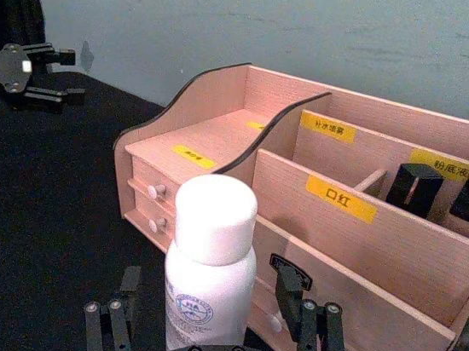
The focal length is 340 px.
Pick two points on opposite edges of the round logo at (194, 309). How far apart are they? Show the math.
Physical size ≈ 1.8 cm
Edges: (180, 294), (206, 321)
Size in the image = √((206 - 180)² + (321 - 294)²) = 37 px
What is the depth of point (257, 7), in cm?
44.8
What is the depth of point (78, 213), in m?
0.360
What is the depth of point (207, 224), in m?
0.130
